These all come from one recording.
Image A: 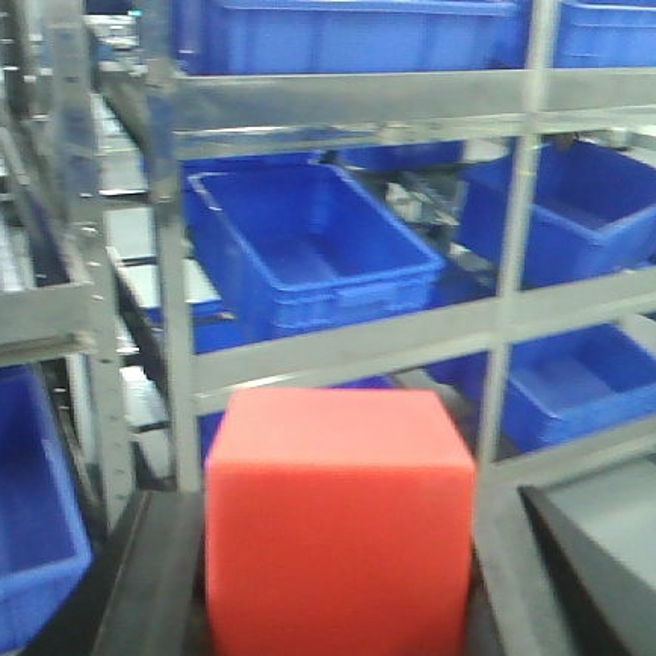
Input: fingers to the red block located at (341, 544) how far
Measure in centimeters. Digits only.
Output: 1.6
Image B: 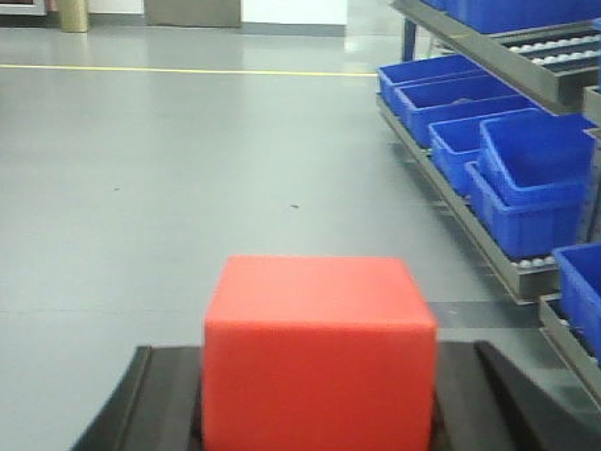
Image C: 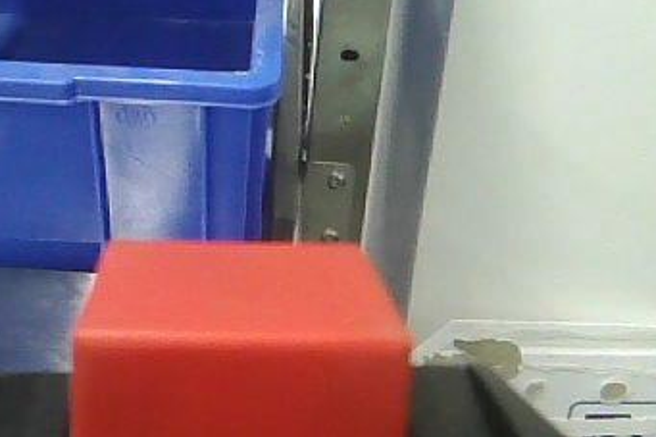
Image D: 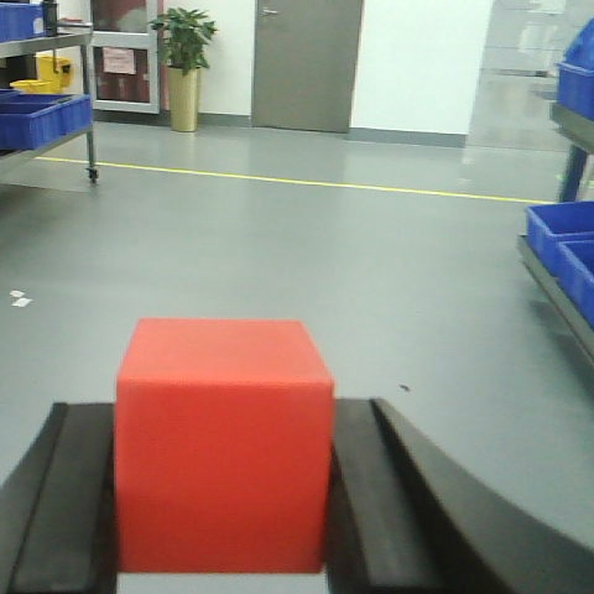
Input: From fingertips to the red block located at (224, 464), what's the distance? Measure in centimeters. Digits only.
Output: 2.7
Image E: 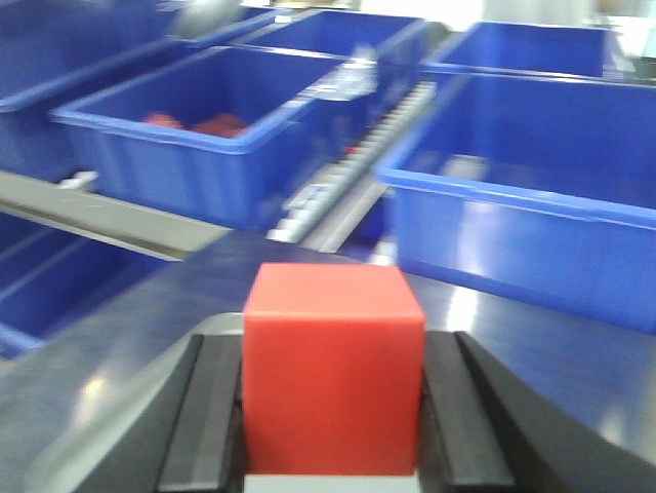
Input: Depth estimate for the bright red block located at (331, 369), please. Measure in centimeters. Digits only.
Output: 9.7
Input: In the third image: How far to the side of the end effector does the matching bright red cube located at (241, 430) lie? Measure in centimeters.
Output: 0.1 to the right
